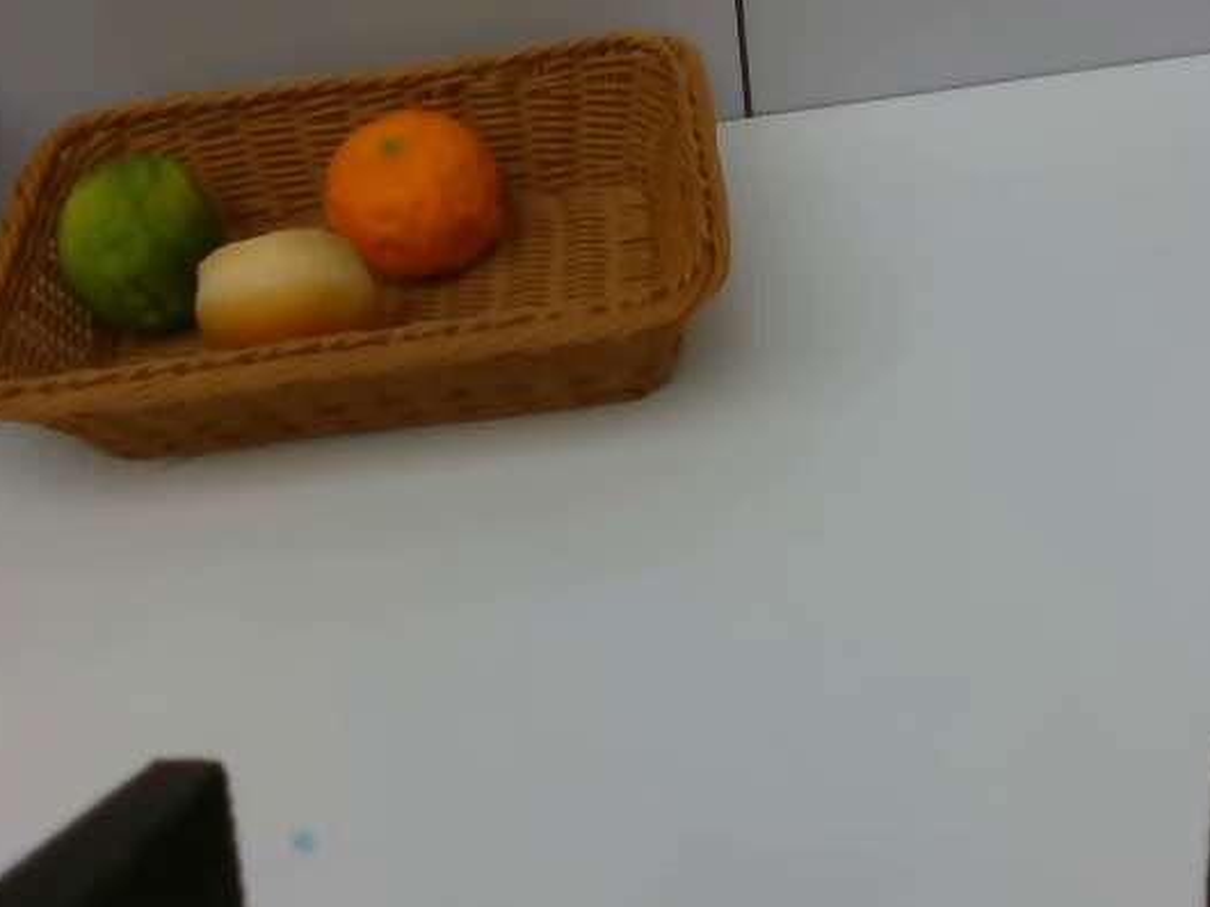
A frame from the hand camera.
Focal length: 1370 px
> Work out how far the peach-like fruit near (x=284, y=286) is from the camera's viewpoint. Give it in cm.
Roughly 50.5 cm.
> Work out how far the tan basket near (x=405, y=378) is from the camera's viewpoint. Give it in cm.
Roughly 50.9 cm.
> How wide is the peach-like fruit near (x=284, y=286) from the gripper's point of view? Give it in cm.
Roughly 4.1 cm.
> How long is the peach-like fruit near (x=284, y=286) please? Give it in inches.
Roughly 2.5 in.
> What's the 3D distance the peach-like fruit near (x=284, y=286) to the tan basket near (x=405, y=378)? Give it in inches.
Roughly 2.1 in.
